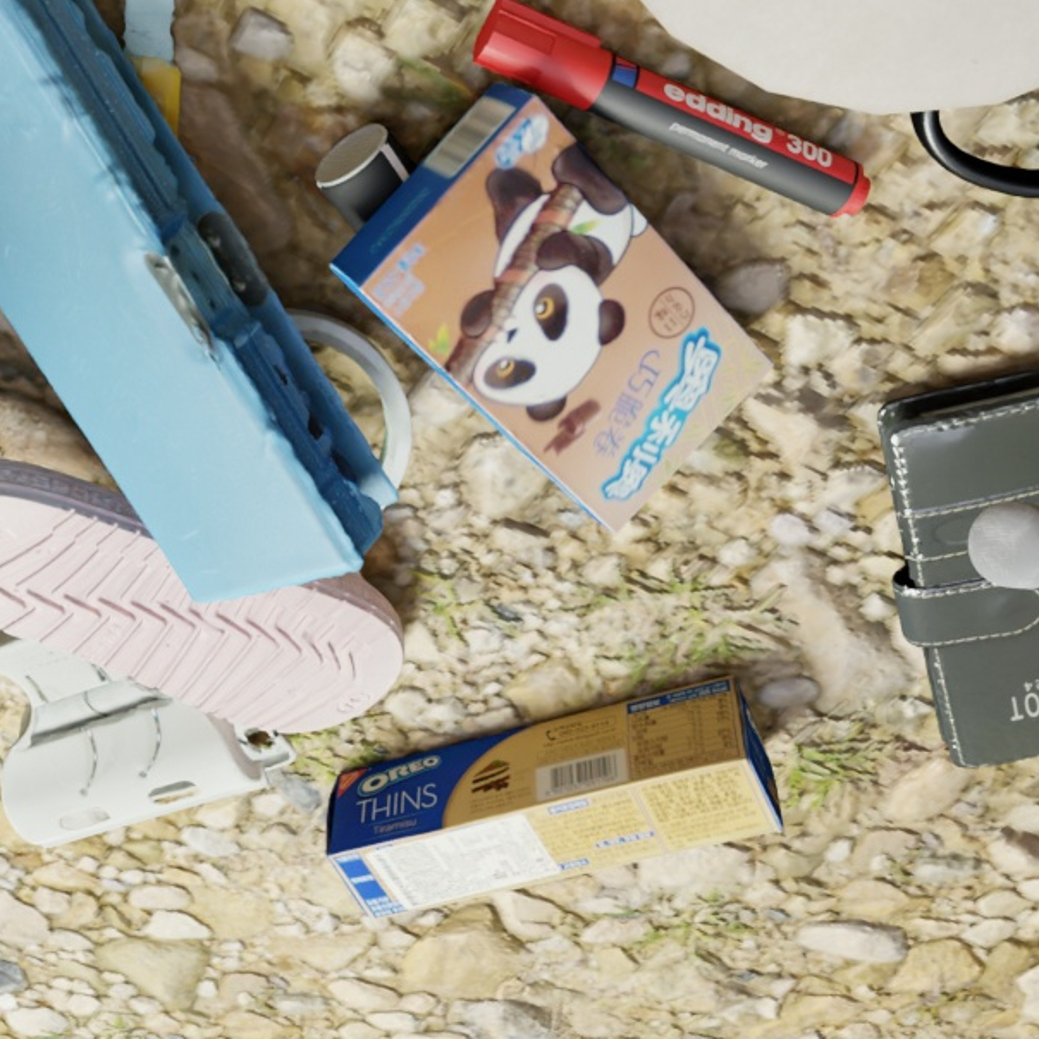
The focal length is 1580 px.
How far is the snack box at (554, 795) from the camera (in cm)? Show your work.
Opposite edges: (327, 847), (764, 752)
Actual size ≈ 21.2 cm
Size in pixels = √((764 - 327)² + (847 - 752)²) = 447 px
Depth = focal length · actual size / size in pixels = 1580 · 21.2 / 447 = 74.9 cm
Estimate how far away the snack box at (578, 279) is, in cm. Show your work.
Opposite edges: (418, 165), (700, 441)
Actual size ≈ 14.0 cm
Size in pixels = √((700 - 418)² + (441 - 165)²) = 395 px
Depth = focal length · actual size / size in pixels = 1580 · 14.0 / 395 = 56.0 cm
